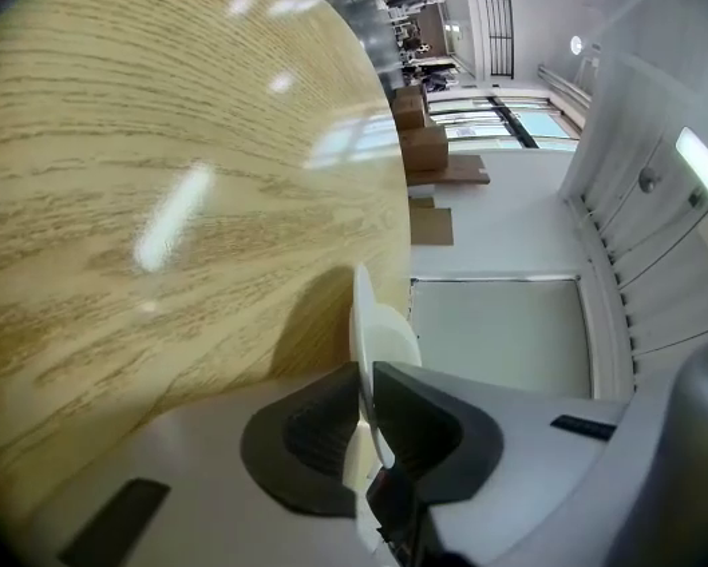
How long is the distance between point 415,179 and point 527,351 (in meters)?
2.456

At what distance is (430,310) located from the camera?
216.2 cm

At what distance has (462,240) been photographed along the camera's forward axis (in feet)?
7.047

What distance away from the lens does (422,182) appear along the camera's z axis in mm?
2411

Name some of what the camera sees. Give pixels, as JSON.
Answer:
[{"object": "plate", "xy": [380, 337]}, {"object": "table", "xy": [146, 190]}]

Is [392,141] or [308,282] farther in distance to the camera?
[392,141]

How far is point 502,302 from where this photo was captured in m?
1.880

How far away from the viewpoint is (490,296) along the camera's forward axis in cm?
195.5

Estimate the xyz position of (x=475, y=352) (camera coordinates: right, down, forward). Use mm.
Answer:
(1237, 735, 1844)

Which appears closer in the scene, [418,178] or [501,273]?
[501,273]

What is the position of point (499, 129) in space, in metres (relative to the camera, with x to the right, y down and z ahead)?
(3.032, -3.216, 2.918)

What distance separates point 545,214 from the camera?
1815 mm

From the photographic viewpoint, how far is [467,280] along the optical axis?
2.109m

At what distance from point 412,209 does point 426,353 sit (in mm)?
1810

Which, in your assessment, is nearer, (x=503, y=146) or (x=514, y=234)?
(x=514, y=234)

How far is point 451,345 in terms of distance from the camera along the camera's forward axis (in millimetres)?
1959

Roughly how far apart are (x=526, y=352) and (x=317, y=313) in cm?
243.1

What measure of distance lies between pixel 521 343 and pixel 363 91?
2431mm
